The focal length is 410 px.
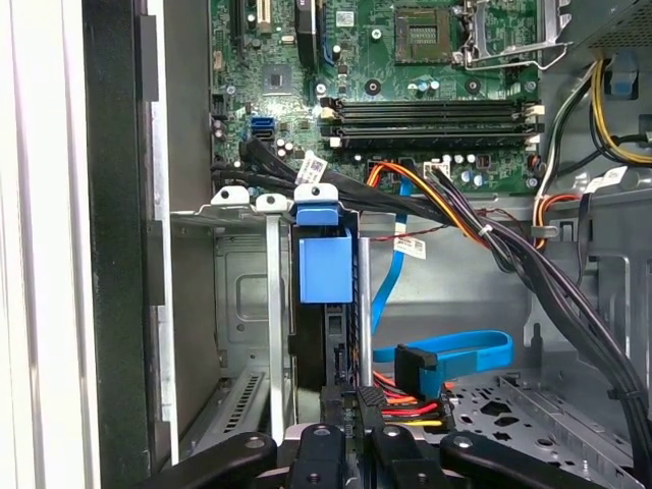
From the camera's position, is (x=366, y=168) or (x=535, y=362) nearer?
(x=366, y=168)

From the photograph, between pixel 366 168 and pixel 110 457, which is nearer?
pixel 110 457

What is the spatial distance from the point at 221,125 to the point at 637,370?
0.29 meters

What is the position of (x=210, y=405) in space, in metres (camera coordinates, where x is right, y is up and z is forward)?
(-0.076, -0.103, 0.267)

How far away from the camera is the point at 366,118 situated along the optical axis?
29.4 centimetres

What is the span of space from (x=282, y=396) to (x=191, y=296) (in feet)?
0.33

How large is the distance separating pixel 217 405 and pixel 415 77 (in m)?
0.28

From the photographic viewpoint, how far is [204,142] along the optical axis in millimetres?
279

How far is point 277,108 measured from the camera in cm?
30.0

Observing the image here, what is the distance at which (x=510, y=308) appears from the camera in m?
0.32

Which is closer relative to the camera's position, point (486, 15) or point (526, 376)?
point (486, 15)

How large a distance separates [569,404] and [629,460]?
0.08 metres

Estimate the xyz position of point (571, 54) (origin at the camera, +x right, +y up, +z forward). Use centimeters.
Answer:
(17.4, 13.8, 28.1)

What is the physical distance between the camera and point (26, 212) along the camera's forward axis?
32.1 centimetres

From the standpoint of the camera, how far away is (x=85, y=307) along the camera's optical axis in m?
0.32

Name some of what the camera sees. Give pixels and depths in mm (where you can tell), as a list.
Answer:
- blue data cable [448,355]
- grey drive cage [241,307]: 315 mm
- disk [324,267]: 163 mm

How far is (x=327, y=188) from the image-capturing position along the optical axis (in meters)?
0.16

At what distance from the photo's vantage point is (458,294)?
1.063ft
